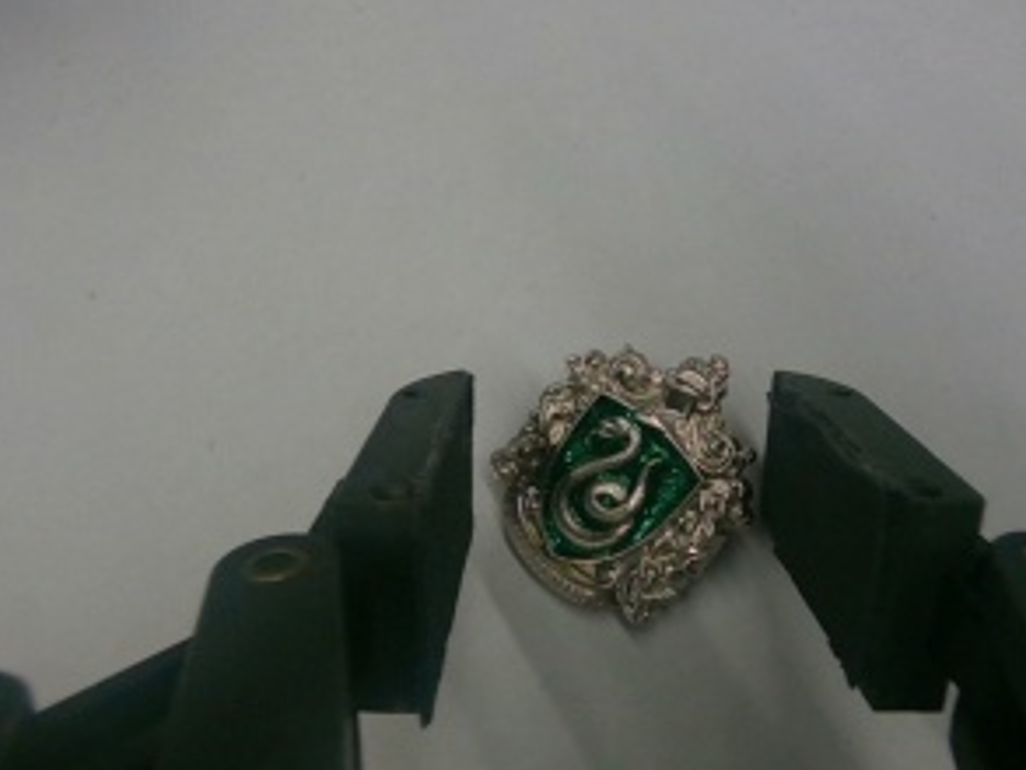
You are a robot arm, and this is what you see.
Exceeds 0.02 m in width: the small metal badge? yes
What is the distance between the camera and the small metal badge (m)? around 0.101 m
